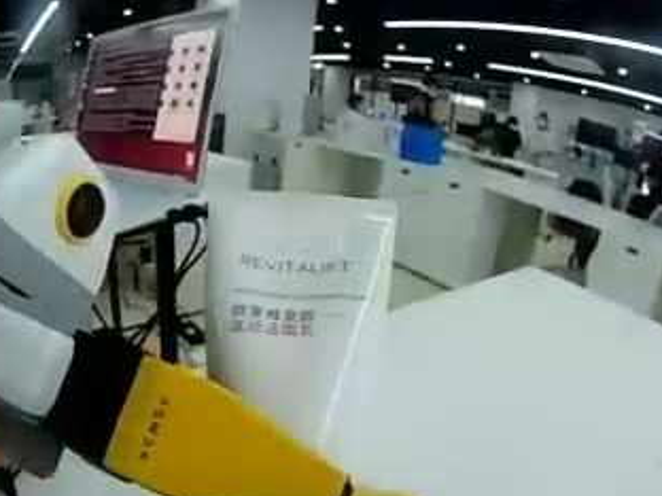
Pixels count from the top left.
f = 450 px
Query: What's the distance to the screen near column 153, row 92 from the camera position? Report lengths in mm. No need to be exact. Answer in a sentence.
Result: The distance from the camera to the screen near column 153, row 92 is 548 mm.
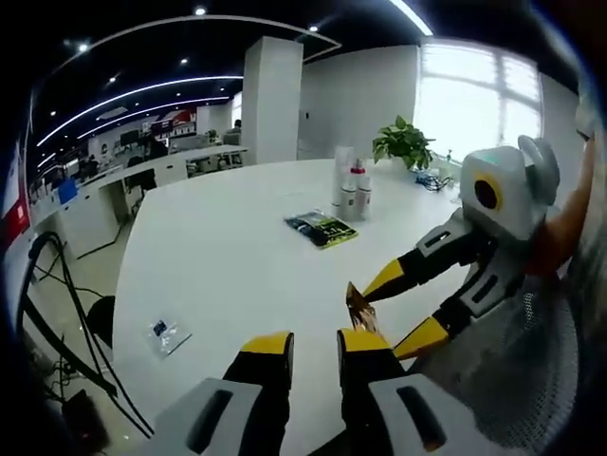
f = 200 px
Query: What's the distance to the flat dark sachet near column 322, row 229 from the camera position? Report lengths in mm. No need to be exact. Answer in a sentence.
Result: The distance from the camera to the flat dark sachet near column 322, row 229 is 440 mm.
